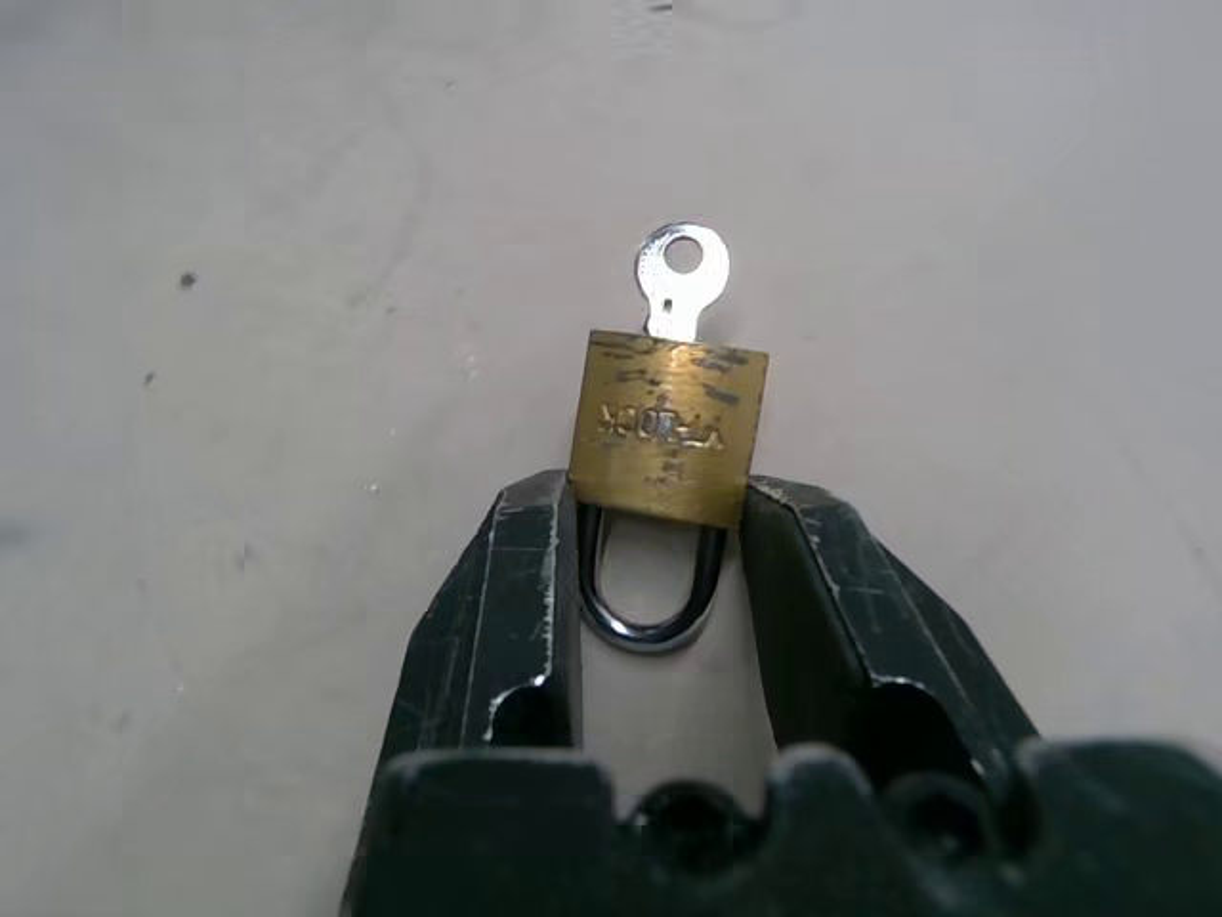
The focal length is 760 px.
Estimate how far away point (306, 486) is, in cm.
11.0
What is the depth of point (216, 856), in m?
0.094
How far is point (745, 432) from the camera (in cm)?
10.1
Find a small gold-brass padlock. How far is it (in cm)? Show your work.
Pixel: (669, 409)
Endpoints: (577, 414), (752, 441)
Span in the image = sqrt((752 - 577)**2 + (441 - 414)**2) = 177 px
Actual span ~ 2.4 cm
Depth = focal length * actual span / span in the image = 760 * 2.4 / 177 = 10.3 cm
